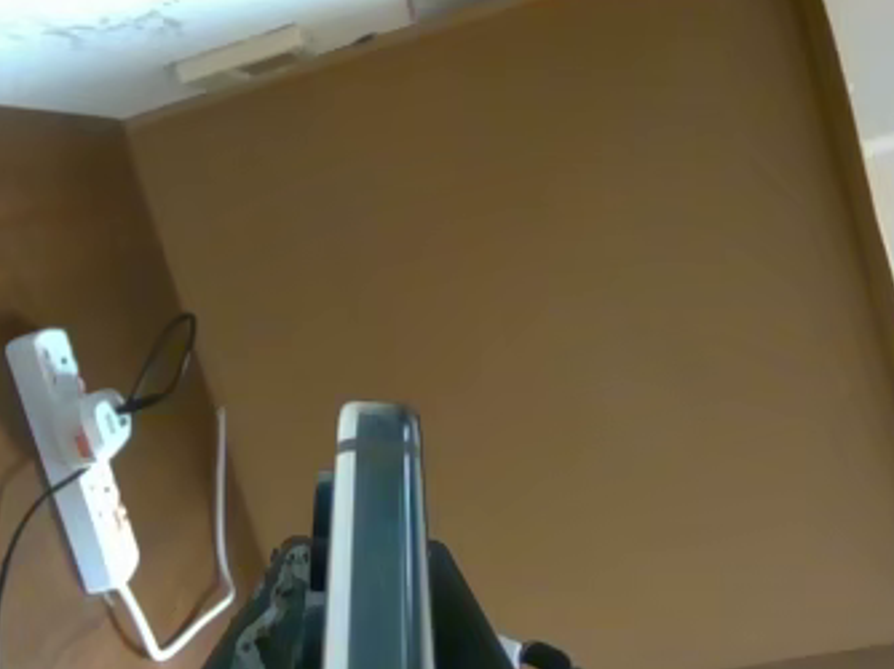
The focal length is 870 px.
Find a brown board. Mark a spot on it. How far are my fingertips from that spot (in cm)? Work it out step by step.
Where the fingertips would meet: pixel (372, 585), depth ≈ 9.5 cm
Brown board: pixel (517, 223), depth ≈ 97.8 cm
Forward = object depth − fingertip depth = 97.8 − 9.5 = 88.3 cm
Right of the fingertips ≈ 15.4 cm
Down from the fingertips ≈ -9.5 cm
Straight-line distance = √(forward² + right² + down²) = √(88.3² + 15.4² + (-9.5)²) = 90.1 cm
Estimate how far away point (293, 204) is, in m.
1.01
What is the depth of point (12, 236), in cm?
70.4
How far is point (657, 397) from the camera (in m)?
0.98
